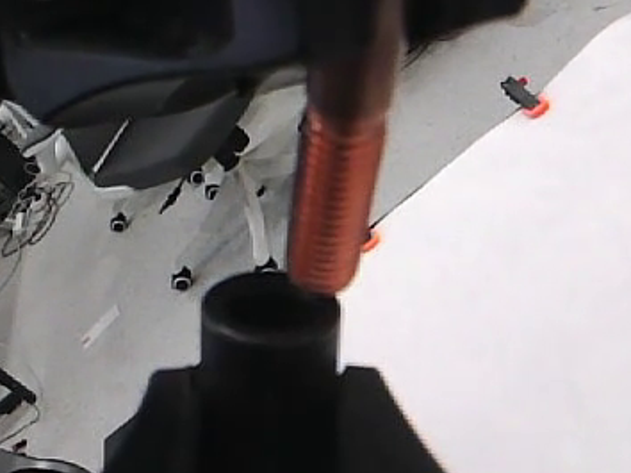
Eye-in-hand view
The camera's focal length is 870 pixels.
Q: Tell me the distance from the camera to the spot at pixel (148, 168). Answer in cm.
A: 216 cm.
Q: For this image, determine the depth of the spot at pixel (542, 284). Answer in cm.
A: 57 cm.
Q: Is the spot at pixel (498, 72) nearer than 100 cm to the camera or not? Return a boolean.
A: False
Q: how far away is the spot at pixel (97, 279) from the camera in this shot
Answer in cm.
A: 297 cm.
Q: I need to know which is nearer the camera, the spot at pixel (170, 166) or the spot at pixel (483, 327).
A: The spot at pixel (483, 327).
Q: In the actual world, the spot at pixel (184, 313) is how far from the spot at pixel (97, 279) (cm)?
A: 67 cm.
